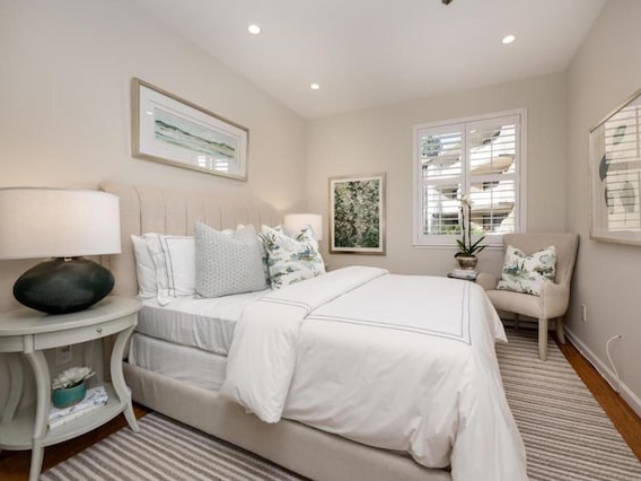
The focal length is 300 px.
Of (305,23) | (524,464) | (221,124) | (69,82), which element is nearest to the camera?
(524,464)

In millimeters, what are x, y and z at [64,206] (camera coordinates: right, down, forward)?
(-1169, -158, 1428)

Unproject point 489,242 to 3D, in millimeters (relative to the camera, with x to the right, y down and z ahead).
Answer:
(1901, 19, 3222)

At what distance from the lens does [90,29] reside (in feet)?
6.36

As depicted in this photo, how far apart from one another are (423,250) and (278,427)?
2.76 m

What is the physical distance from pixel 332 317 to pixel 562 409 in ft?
5.19

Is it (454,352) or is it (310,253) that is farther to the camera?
(310,253)

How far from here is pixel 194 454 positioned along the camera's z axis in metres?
1.47

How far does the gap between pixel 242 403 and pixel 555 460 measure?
146 centimetres

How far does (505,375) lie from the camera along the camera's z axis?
2.11 metres

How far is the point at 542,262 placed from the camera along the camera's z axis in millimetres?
2614

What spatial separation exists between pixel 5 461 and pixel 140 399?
0.55 metres

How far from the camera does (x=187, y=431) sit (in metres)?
1.65

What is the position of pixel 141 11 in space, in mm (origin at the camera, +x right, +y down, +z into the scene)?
(-1285, -1652, 2216)

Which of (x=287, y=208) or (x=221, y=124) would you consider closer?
(x=221, y=124)

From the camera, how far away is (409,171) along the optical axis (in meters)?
3.60

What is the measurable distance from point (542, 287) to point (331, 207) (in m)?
2.55

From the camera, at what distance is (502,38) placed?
2.40 m

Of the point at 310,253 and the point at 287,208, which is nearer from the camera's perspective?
the point at 310,253

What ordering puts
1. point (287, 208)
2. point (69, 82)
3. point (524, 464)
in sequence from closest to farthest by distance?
point (524, 464), point (69, 82), point (287, 208)

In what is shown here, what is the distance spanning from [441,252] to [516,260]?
0.82 meters

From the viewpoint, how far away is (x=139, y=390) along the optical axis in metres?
1.82

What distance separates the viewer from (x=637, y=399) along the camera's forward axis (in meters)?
1.60
